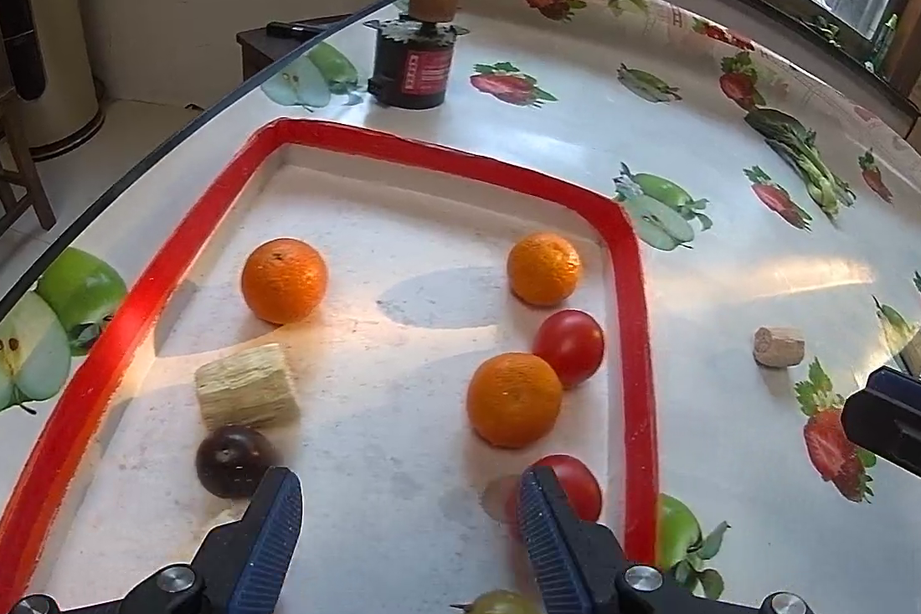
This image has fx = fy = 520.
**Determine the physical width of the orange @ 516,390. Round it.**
3cm.

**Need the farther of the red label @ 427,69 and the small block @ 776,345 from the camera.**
The red label.

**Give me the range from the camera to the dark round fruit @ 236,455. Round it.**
16cm.

